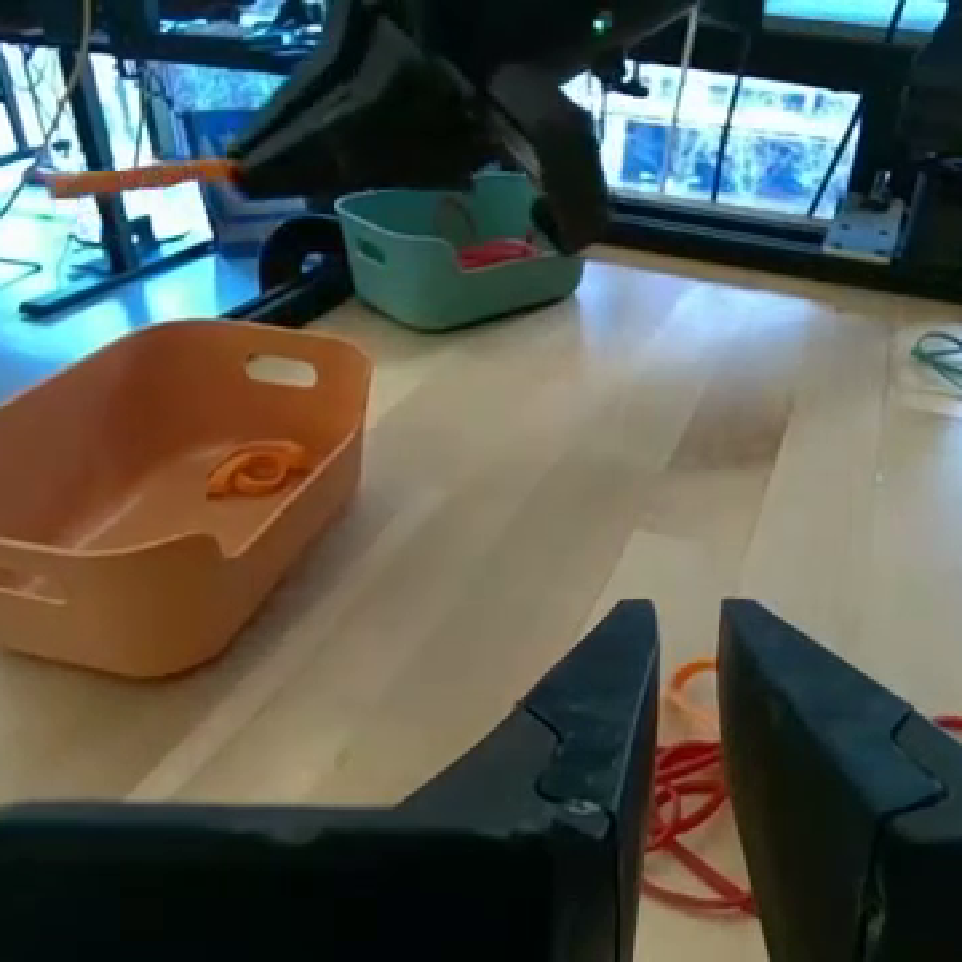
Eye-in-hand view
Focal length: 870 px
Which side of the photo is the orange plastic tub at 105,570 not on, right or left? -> right
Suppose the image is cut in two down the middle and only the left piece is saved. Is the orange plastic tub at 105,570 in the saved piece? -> yes
